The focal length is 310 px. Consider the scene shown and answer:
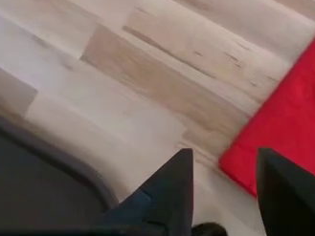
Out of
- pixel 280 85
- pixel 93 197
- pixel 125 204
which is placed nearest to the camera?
pixel 125 204

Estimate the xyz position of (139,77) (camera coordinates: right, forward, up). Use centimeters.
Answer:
(-1.6, 28.7, 3.7)

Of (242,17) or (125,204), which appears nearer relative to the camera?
(125,204)

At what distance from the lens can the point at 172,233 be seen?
0.062 m

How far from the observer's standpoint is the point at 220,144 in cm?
27.1

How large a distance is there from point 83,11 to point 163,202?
10.64 inches

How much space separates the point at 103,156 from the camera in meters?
0.291

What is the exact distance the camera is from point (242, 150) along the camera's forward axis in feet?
0.848

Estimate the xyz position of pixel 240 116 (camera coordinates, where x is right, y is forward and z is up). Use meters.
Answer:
(0.074, 0.268, 0.001)

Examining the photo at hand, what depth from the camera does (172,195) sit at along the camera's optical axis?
0.070 metres

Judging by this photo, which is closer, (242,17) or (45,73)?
(242,17)

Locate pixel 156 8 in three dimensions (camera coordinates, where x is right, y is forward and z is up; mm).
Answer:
(0, 285, 101)

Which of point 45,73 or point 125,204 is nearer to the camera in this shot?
point 125,204

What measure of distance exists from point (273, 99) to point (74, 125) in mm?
182

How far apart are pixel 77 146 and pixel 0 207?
0.092 metres

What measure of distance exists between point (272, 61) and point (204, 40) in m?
0.064

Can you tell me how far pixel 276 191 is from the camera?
3.10 inches

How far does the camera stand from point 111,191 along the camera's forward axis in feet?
0.888

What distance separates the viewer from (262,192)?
9.1cm

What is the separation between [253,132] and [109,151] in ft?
0.426

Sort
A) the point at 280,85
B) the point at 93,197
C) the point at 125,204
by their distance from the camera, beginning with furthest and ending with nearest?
the point at 93,197, the point at 280,85, the point at 125,204

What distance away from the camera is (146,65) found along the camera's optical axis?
0.286 meters

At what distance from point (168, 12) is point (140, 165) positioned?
143mm
